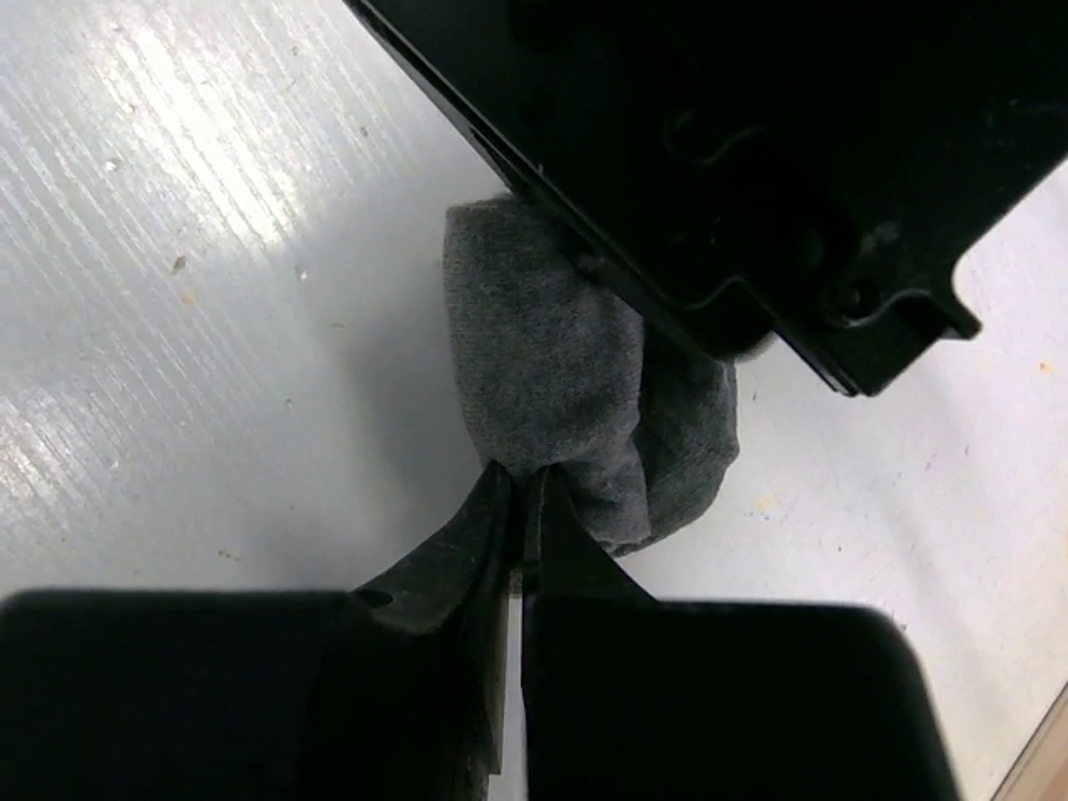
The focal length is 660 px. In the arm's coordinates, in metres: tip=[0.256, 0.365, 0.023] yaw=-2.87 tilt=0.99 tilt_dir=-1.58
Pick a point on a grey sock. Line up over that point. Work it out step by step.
Grey sock: at (561, 379)
Going straight down, the gripper lands at: (503, 474)
Error right in the picture: about 0.001 m
Error up in the picture: about 0.021 m
Picture right, in the arm's axes = (cos(yaw), sin(yaw)) = (cos(-2.87), sin(-2.87)) = (-0.963, -0.268)
Picture up, in the arm's axes = (-sin(yaw), cos(yaw)) = (0.268, -0.963)
Move = error right * picture right + error up * picture up = 0.001 * (-0.963, -0.268) + 0.021 * (0.268, -0.963) = (0.005, -0.020) m
New position = tip + move = (0.256, 0.365) + (0.005, -0.020) = (0.261, 0.345) m
Distance to move = sqrt(0.005^2 + (-0.020)^2) = 0.021 m
Lined up before the move (within 0.02 m)? 0.021 >= 0.02, so no
